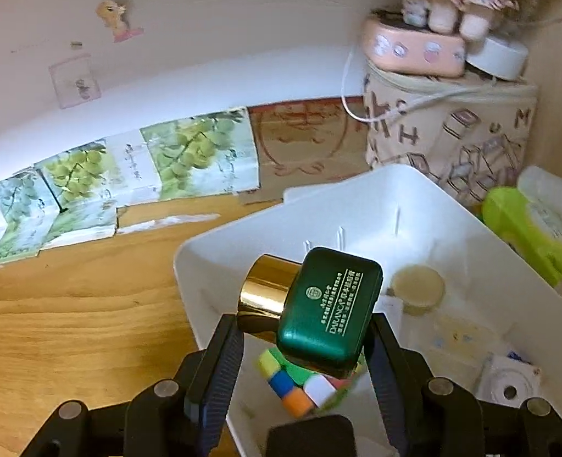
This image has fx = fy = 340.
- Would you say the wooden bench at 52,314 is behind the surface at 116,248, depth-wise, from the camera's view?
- no
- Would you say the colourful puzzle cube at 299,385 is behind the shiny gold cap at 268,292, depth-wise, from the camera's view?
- yes
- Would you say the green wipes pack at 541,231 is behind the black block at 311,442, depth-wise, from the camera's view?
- yes
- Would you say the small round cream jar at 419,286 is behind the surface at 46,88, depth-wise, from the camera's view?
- no
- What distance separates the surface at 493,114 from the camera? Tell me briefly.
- Looking through the camera, the surface at 493,114 is about 11.6 in away.
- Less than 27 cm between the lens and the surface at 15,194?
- no
